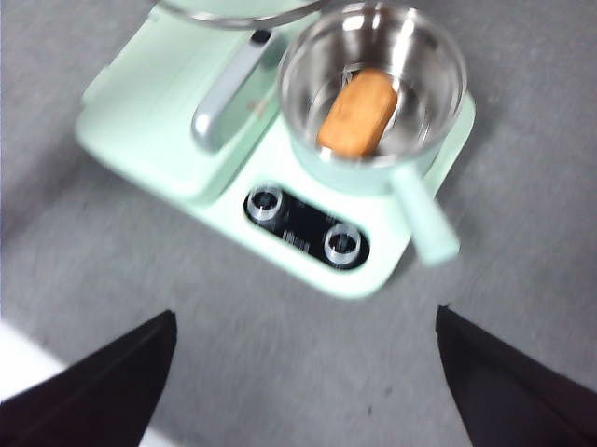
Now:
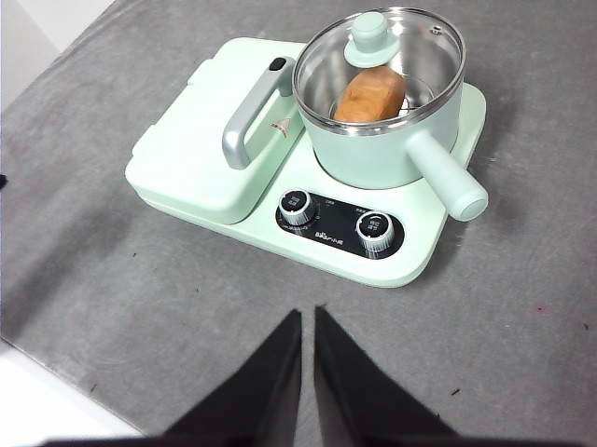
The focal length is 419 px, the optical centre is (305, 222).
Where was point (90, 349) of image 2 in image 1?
[38, 305]
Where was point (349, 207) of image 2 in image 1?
[319, 214]
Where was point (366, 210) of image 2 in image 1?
[336, 222]
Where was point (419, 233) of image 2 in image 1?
[384, 252]
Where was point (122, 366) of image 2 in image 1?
[74, 327]
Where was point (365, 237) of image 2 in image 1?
[332, 253]
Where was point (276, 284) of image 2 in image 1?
[236, 266]
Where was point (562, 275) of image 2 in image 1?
[502, 300]
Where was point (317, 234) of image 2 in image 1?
[284, 233]
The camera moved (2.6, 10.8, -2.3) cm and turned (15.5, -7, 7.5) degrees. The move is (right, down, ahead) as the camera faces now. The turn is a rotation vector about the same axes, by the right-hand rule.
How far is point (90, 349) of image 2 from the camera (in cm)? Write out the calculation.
Same point in image 1: (38, 305)
Lens distortion: small
Without the rotation = (38, 305) rotated by (-15.5, 7, -7.5) degrees = (103, 456)
Disparity in y = 456 - 349 = 107 px
Pixels from centre = 456 - 222 = 234 px
Depth = (focal length * move down - pixels from centre * move ahead) / disparity = (419 * 10.8 - 234 * (-2.3)) / 107 = (4525.2 - (-538.2)) / 107 = 5063.4 / 107 = 47.3 cm
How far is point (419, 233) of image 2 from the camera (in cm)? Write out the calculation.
Same point in image 1: (384, 252)
Lens distortion: small
Without the rotation = (384, 252) rotated by (-15.5, 7, -7.5) degrees = (456, 359)
Disparity in y = 359 - 233 = 126 px
Pixels from centre = 359 - 222 = 137 px
Depth = (focal length * move down - pixels from centre * move ahead) / disparity = (419 * 10.8 - 137 * (-2.3)) / 126 = (4525.2 - (-315.1)) / 126 = 4840.3 / 126 = 38.4 cm
